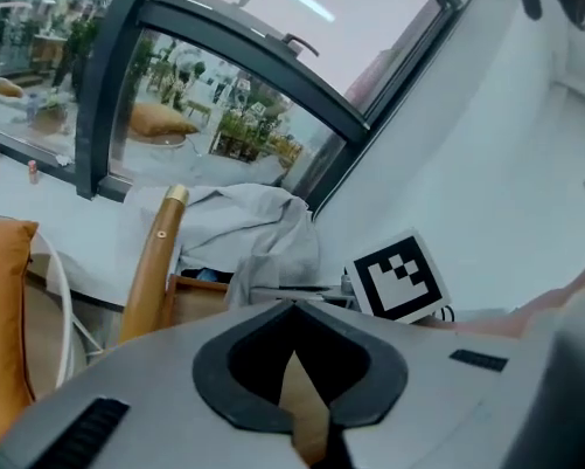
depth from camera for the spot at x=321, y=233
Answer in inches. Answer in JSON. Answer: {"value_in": 28.8}
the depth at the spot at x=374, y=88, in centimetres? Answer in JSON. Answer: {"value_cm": 50.4}
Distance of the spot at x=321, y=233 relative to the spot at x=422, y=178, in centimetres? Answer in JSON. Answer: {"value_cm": 42.3}
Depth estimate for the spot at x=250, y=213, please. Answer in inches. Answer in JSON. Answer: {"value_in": 23.0}
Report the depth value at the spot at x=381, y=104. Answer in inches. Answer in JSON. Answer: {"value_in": 20.3}
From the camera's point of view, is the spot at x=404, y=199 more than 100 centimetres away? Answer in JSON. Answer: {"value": false}
